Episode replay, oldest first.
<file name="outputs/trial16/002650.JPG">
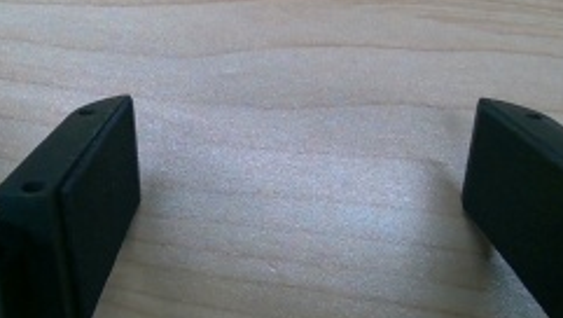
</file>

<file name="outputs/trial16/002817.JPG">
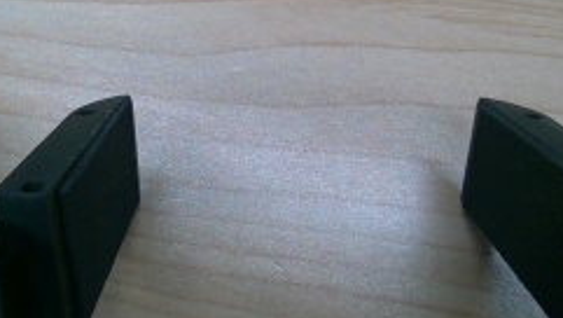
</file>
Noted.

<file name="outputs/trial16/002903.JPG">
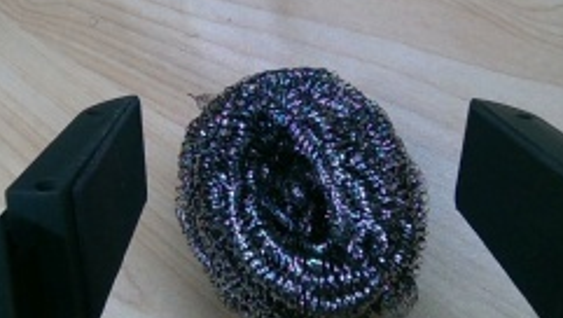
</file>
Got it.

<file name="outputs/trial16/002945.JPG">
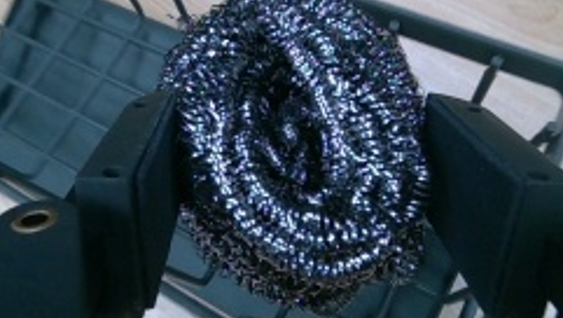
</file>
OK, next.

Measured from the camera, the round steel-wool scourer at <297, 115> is 9.7 cm away.
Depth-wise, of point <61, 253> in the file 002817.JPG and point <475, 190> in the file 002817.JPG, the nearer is point <61, 253> in the file 002817.JPG.
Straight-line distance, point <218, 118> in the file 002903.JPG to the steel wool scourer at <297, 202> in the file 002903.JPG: 2.6 cm.
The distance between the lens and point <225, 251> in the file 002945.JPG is 9.6 cm.
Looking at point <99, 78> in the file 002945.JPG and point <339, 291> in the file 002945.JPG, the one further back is point <99, 78> in the file 002945.JPG.
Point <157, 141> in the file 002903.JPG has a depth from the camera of 16.2 cm.
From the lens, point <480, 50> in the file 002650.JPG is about 12.8 cm away.
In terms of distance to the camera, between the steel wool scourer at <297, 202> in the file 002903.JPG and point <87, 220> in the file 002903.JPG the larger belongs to the steel wool scourer at <297, 202> in the file 002903.JPG.
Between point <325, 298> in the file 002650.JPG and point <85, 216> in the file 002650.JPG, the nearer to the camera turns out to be point <85, 216> in the file 002650.JPG.
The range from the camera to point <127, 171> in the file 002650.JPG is 8.7 cm.
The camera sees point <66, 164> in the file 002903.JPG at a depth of 7.3 cm.
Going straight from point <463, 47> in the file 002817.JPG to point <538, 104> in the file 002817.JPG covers 2.2 cm.
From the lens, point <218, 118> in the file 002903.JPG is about 11.4 cm away.
